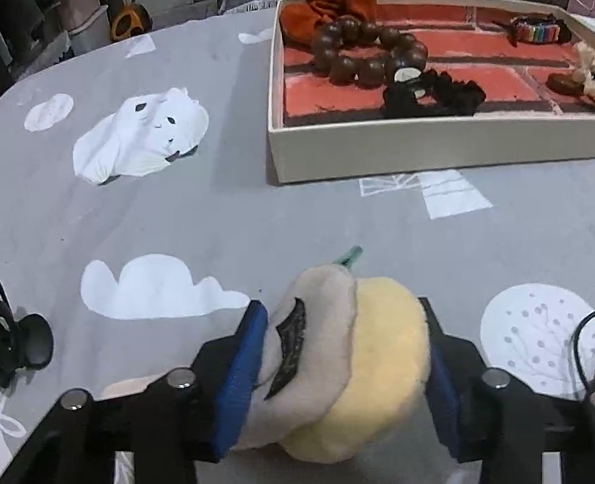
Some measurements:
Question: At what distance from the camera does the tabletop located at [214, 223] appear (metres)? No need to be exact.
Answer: 0.19 metres

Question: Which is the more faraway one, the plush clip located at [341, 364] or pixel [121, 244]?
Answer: pixel [121, 244]

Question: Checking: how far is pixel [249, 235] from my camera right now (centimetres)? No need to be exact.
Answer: 18 centimetres

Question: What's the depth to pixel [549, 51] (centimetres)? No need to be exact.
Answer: 28 centimetres

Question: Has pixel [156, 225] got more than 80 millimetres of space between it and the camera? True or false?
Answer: true

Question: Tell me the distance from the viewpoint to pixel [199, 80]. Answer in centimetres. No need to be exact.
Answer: 28 centimetres

